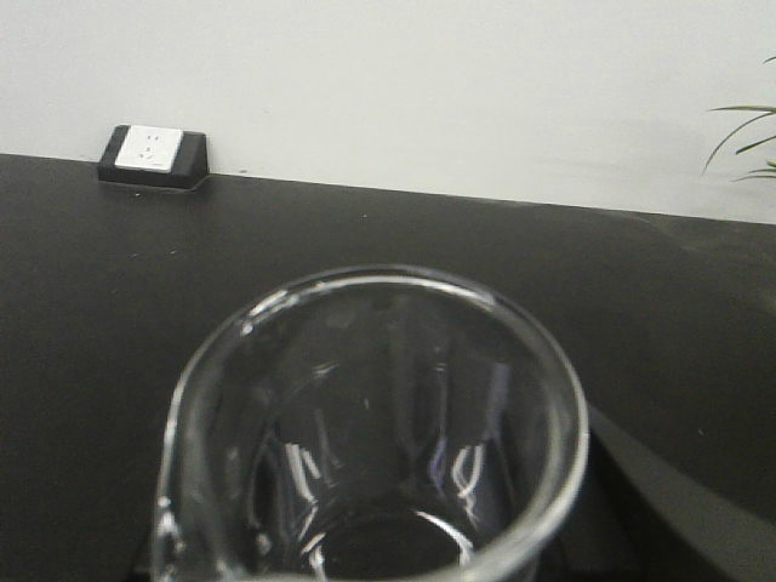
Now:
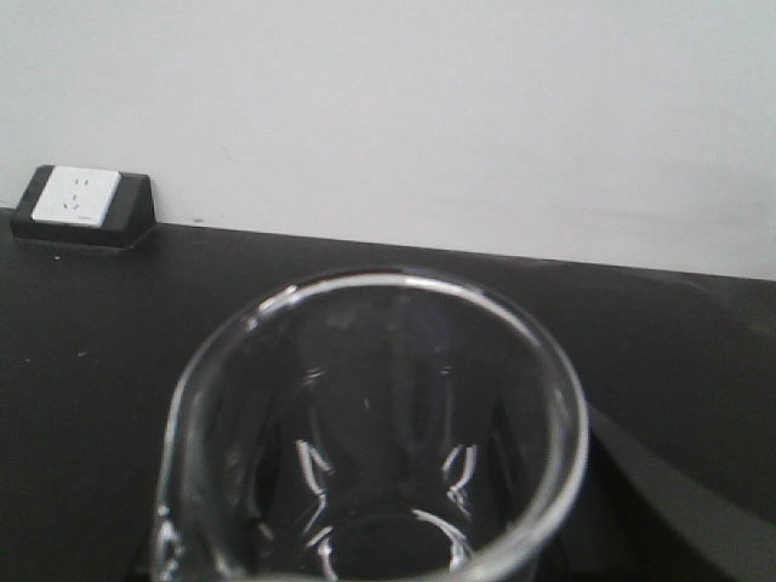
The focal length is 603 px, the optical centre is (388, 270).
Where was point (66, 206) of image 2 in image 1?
[141, 156]
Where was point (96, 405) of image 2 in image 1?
[192, 281]
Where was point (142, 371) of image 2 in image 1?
[220, 264]
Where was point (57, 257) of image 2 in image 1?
[137, 194]
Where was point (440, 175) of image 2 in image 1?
[439, 132]
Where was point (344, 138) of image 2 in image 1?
[363, 102]
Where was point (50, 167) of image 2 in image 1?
[126, 127]
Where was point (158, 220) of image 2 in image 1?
[211, 171]
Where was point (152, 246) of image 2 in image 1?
[208, 190]
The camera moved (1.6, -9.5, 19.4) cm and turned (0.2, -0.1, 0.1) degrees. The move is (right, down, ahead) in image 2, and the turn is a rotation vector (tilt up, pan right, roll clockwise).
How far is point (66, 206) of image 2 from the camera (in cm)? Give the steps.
Match in image 1: (141, 156)
Lens distortion: small
Corrected for the turn = (141, 156) rotated by (-0.2, 0.1, -0.1) degrees = (142, 159)
Shift in x = 142 − 66 = 76 px
Pixels from centre = 142 − 388 = -246 px
Depth = (focal length × move right − pixels from centre × move ahead) / shift = (603 × 1.6 − (-246) × 19.4) / 76 = (964.8 − (-4772.4)) / 76 = 5737.2 / 76 = 75.5 cm
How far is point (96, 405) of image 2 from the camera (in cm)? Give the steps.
Match in image 1: (192, 281)
Lens distortion: small
Corrected for the turn = (192, 281) rotated by (-0.2, 0.1, -0.1) degrees = (193, 283)
Shift in y = 283 − 405 = -122 px
Pixels from centre = 283 − 270 = 13 px
Depth = (focal length × move down − pixels from centre × move ahead) / shift = (603 × (-9.5) − 13 × 19.4) / (-122) = (-5728.5 − 252.2) / (-122) = -5980.7 / (-122) = 49.0 cm
